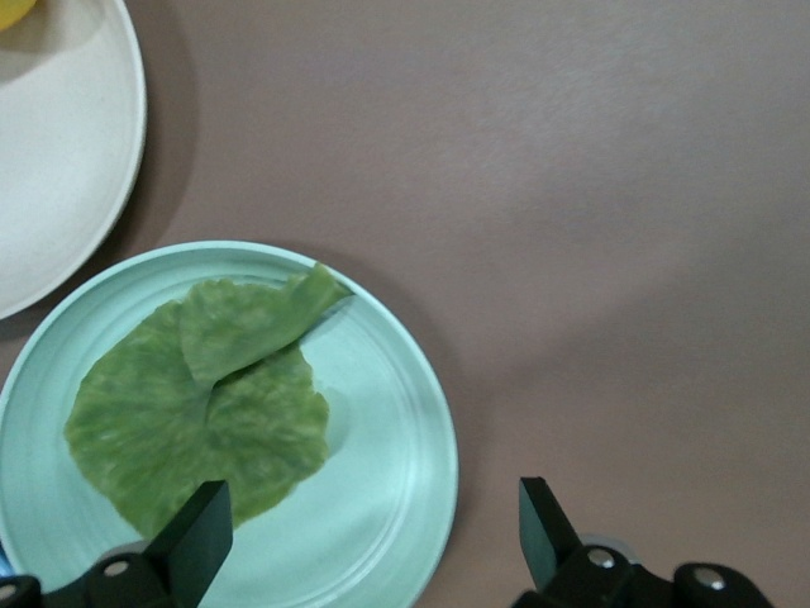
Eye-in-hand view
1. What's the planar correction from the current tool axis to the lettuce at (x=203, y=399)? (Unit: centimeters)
7.7 cm left; 1.4 cm up
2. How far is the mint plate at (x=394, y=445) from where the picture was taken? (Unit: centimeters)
21.8 cm
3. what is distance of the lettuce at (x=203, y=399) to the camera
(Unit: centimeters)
20.9 cm
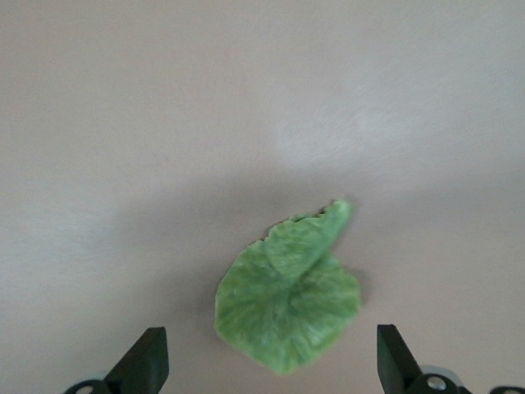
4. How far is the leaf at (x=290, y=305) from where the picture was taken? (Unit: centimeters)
29.6 cm
